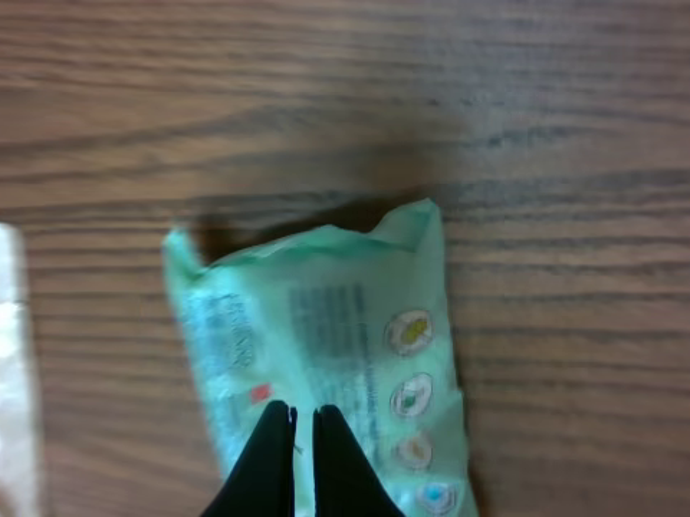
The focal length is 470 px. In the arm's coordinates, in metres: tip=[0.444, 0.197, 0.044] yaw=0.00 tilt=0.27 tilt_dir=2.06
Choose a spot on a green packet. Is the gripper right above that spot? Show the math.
Green packet: pixel (312, 313)
Spot straight below the gripper: (333, 358)
Error right in the image ≈ -0.005 m
Error up in the image ≈ 0.012 m
Image right, in the arm's axes = (cos(yaw), sin(yaw)) = (cos(0.00), sin(0.00)) = (1.000, 0.000)
Image up, in the arm's axes = (-sin(yaw), cos(yaw)) = (0.000, 1.000)
Move = error right × image right + error up × image up = -0.005 × (1.000, 0.000) + 0.012 × (0.000, 1.000) = (-0.005, 0.012) m
Target = tip + move = (0.444, 0.197) + (-0.005, 0.012) = (0.439, 0.209) m
Distance to move = √((-0.005)² + 0.012²) = 0.013 m
Lined up (within 0.02 m)? 0.013 < 0.02, so yes
